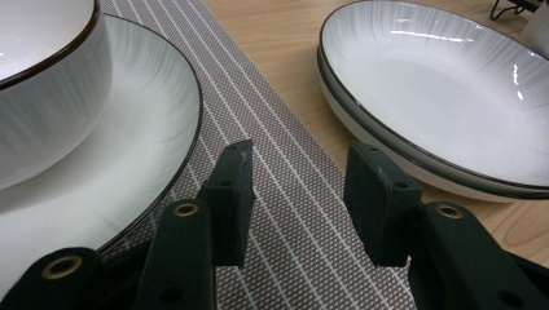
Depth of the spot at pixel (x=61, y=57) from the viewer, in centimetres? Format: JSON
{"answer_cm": 8.4}
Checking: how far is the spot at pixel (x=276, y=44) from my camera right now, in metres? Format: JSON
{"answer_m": 0.242}
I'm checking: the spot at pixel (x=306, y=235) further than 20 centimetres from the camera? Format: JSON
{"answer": false}
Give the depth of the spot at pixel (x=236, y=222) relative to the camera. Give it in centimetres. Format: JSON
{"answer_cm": 7.4}
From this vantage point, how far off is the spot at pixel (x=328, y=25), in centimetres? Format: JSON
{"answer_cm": 18.7}
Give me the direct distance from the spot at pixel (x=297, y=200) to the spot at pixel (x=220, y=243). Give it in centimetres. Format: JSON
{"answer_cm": 7.7}
